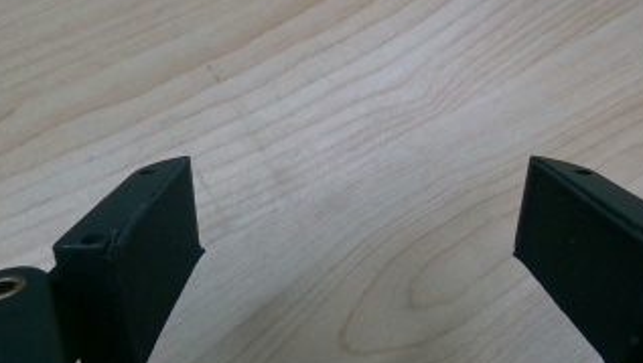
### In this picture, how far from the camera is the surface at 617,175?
It's 0.137 m away.

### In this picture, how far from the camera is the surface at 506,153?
It's 0.142 m away.

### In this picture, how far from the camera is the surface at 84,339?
It's 0.071 m away.

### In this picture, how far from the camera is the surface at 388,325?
It's 0.118 m away.

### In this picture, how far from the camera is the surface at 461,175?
It's 0.138 m away.

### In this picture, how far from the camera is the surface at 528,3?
It's 0.174 m away.

